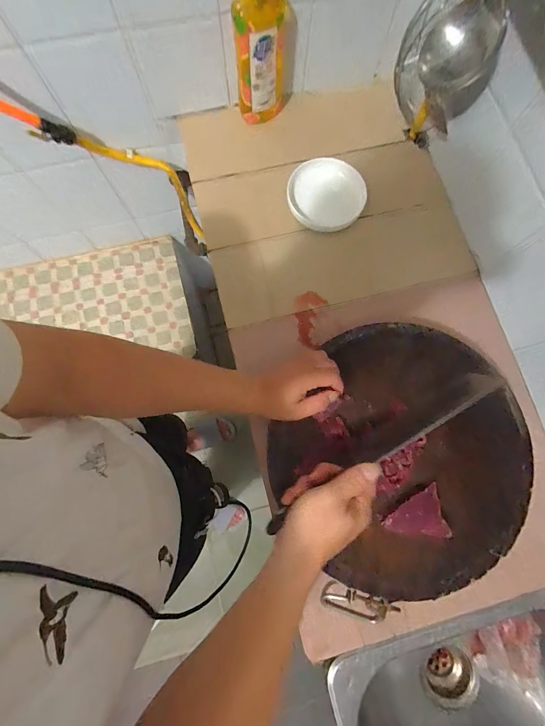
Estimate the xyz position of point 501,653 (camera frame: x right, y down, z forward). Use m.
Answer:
(0.391, 0.496, 0.531)

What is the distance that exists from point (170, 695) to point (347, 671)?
0.303 metres

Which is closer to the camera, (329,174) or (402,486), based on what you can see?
(402,486)

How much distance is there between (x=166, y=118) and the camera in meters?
0.621

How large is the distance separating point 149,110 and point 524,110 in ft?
2.111

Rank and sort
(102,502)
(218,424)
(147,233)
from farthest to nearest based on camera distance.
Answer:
1. (218,424)
2. (147,233)
3. (102,502)

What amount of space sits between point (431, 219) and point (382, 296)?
15.2 cm

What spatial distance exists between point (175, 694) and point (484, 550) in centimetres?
39.6

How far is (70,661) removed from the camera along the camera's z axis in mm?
203

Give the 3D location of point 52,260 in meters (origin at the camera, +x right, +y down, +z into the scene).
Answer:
(-0.657, -0.305, 0.929)

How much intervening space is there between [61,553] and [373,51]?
0.884 metres

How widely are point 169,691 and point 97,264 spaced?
990mm

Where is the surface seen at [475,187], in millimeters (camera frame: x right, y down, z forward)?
(363, -315, 558)

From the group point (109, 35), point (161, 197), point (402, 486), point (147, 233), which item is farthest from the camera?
point (147, 233)

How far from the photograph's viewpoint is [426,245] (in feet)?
1.785

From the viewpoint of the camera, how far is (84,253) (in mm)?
942

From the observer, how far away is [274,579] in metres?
0.288

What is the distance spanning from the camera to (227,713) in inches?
9.20

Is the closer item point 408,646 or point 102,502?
point 102,502

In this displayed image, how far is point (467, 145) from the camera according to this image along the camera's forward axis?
534 mm

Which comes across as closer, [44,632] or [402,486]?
[44,632]

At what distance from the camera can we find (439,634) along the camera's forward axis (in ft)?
1.455

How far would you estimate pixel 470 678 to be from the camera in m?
0.553
